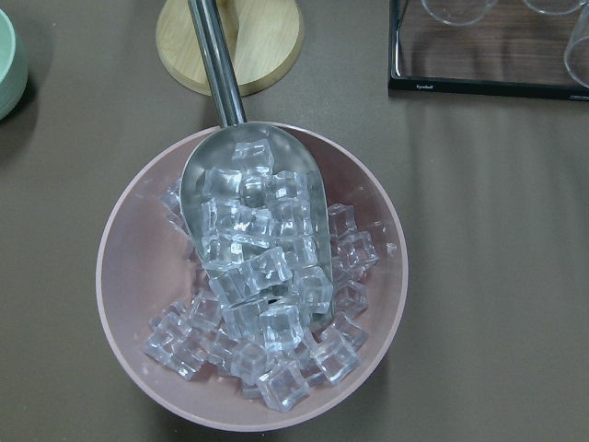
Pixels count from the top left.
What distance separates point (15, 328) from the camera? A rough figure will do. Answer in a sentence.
The camera sees point (15, 328) at a depth of 36cm.
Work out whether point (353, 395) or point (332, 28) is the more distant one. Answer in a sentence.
Between point (353, 395) and point (332, 28), the more distant from the lens is point (332, 28).
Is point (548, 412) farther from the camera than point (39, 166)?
nope
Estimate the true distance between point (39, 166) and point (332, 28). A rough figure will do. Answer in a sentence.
In the real scene, point (39, 166) and point (332, 28) are separated by 32cm, point to point.
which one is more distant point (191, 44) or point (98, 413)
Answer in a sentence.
In this photo, of point (191, 44) and point (98, 413), the more distant one is point (191, 44).
